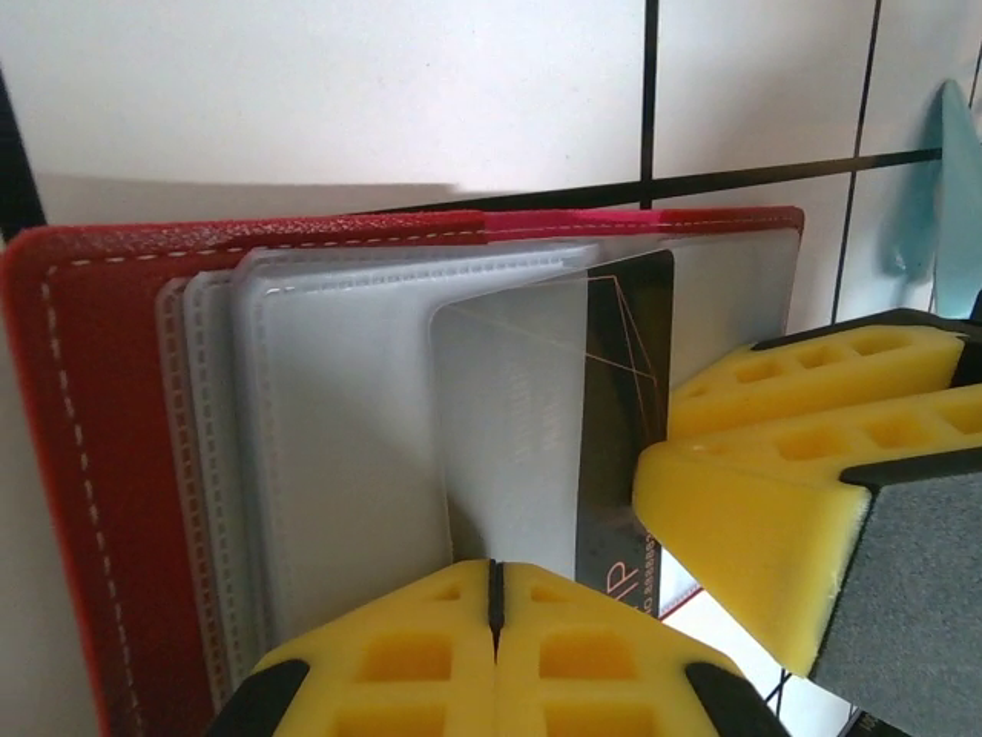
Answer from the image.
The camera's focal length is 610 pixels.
camera depth of the open red wallet near x=108, y=462 (centimeters)	6.3
the open red wallet near x=108, y=462 horizontal offset from tool tip (centimeters)	left by 4.1
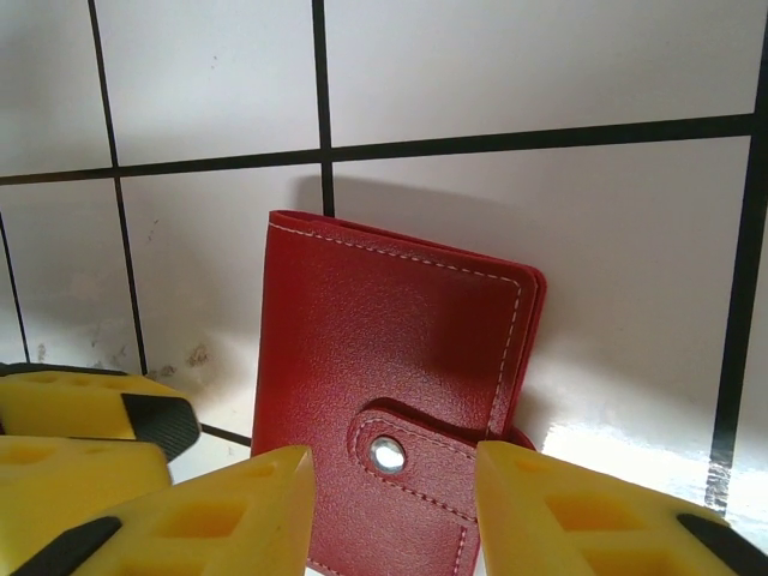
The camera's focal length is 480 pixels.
camera depth of the card holder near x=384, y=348 (centimeters)	11.7
the card holder horizontal offset from tool tip (centimeters)	left by 0.2
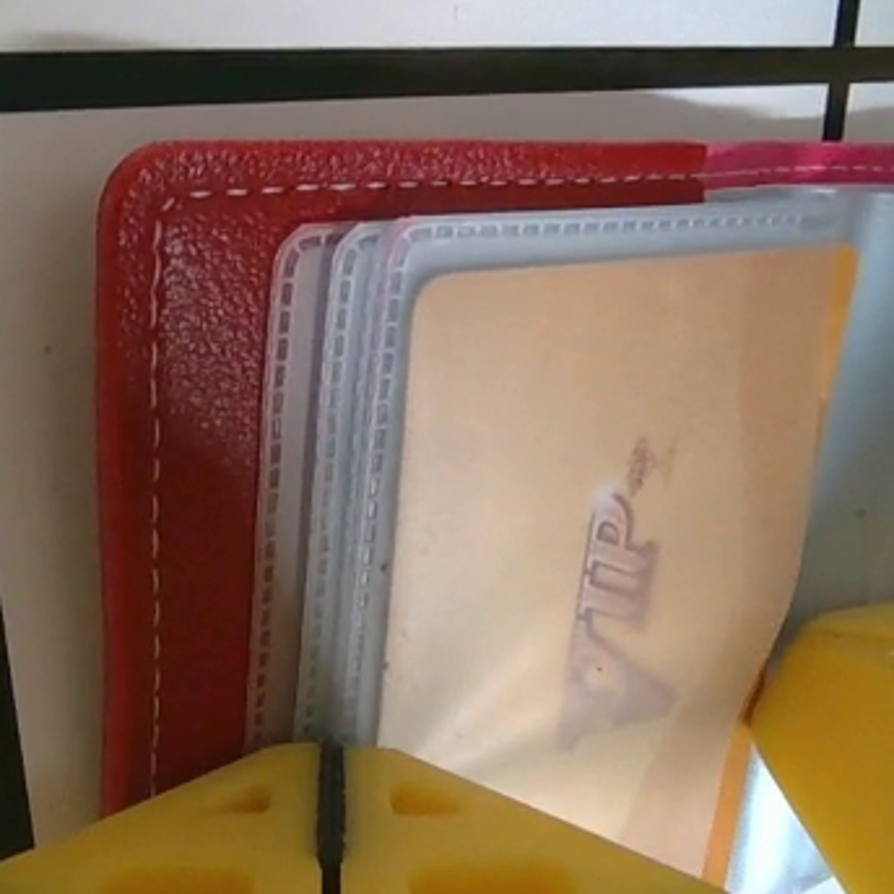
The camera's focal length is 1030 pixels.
camera depth of the card holder near x=188, y=443 (centimeters)	7.6
the card holder near x=188, y=443 horizontal offset from tool tip (centimeters)	left by 1.1
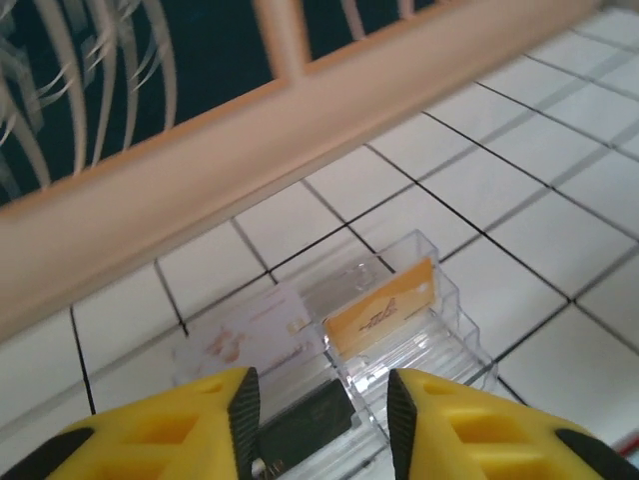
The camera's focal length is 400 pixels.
camera depth of the dark card near x=305, y=425 (centimeters)	25.8
the pale card near x=258, y=332 horizontal offset from tool tip (centimeters)	left by 4.1
